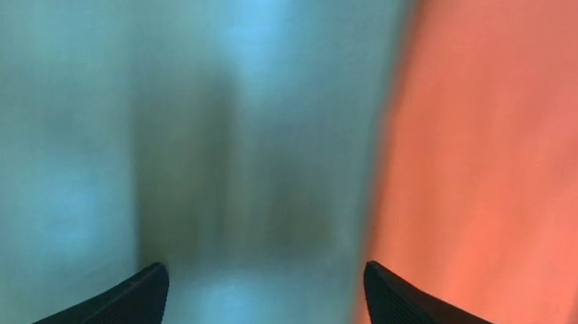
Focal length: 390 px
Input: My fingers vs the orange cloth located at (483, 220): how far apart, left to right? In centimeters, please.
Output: right by 9.6 centimeters
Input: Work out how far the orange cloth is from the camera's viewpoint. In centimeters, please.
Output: 16.9 centimeters
